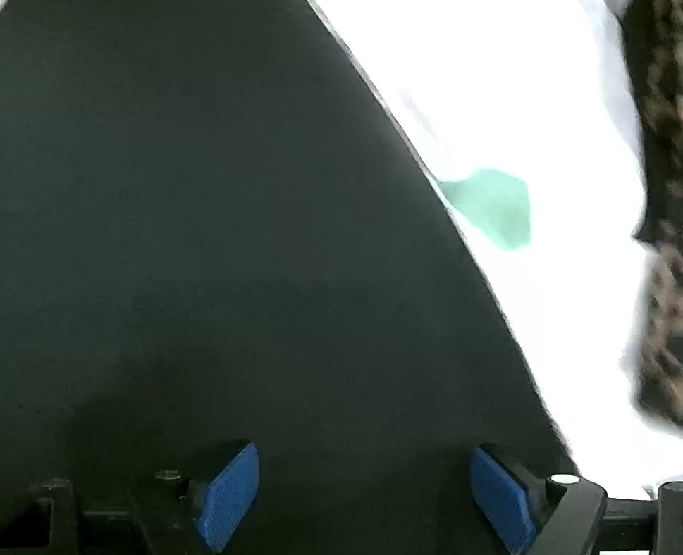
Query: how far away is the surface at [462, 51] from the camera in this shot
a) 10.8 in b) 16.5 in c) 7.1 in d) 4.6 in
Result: a
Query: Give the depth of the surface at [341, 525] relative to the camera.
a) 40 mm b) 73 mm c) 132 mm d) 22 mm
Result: c
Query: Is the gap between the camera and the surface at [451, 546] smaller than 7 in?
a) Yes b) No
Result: a
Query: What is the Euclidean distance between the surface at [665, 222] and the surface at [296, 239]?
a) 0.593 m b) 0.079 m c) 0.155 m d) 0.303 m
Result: c
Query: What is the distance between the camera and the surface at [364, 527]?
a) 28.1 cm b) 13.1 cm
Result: b
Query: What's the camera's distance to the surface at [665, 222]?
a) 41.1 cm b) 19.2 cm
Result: b
